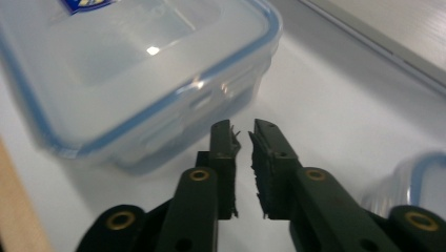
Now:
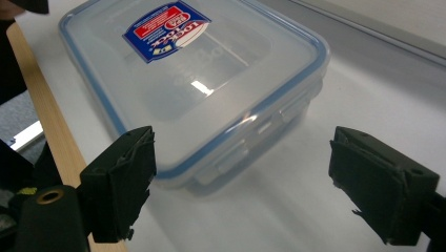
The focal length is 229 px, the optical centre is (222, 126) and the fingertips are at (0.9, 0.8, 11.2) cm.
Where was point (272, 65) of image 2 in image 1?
[221, 34]
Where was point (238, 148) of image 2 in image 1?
[170, 124]
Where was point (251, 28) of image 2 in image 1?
out of view
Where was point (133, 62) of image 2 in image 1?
[52, 12]
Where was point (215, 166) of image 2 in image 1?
[142, 142]
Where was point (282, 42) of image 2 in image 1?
[235, 10]
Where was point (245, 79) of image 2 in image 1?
[189, 45]
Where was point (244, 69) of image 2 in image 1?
[189, 34]
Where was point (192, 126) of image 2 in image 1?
[119, 95]
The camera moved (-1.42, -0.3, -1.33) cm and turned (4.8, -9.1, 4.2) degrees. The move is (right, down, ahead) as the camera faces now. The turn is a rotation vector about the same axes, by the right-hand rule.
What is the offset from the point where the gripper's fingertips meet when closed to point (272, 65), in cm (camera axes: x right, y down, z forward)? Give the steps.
Same point in image 1: (221, 34)
Lens distortion: small
With the camera's turn undone = (221, 34) rotated by (-4.8, 9.1, -4.2) degrees = (251, 54)
Parallax in x = 251 - 272 = -21 px
Pixels from centre = 251 - 222 = 29 px
Depth = (focal length * move right - pixels from centre * move ahead) / parallax = (229 * (-1.42) - 29 * (-1.33)) / (-21) = (-325.18 - (-38.57)) / (-21) = -286.61 / (-21) = 13.6 cm
Right of the camera = (x - centre x) * depth / focal length = (272 - 222) * 13.6 / 229 = 3.0 cm
Down from the camera = (y - centre y) * depth / focal length = (65 - 126) * 13.6 / 229 = -3.6 cm
From the fingertips = (right, down, depth) - fingertips = (3.0, -3.6, 13.6) - (0.9, 0.8, 11.2) = (2.1, -4.4, 2.4) cm
If I closed now, would that point be between the fingertips? no
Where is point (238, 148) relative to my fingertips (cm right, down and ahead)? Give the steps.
Same point in image 1: (170, 124)
Lens distortion: small
With the camera's turn undone = (170, 124) rotated by (-4.8, 9.1, -4.2) degrees = (208, 145)
Parallax in x = 208 - 238 = -30 px
Pixels from centre = 208 - 222 = -14 px
Depth = (focal length * move right - pixels from centre * move ahead) / parallax = (229 * (-1.42) - (-14) * (-1.33)) / (-30) = (-325.18 - 18.62) / (-30) = -343.8 / (-30) = 11.5 cm
Right of the camera = (x - centre x) * depth / focal length = (238 - 222) * 11.5 / 229 = 0.8 cm
Down from the camera = (y - centre y) * depth / focal length = (148 - 126) * 11.5 / 229 = 1.1 cm
From the fingertips = (right, down, depth) - fingertips = (0.8, 1.1, 11.5) - (0.9, 0.8, 11.2) = (-0.1, 0.3, 0.3) cm
If I closed now, would that point be between the fingertips? yes
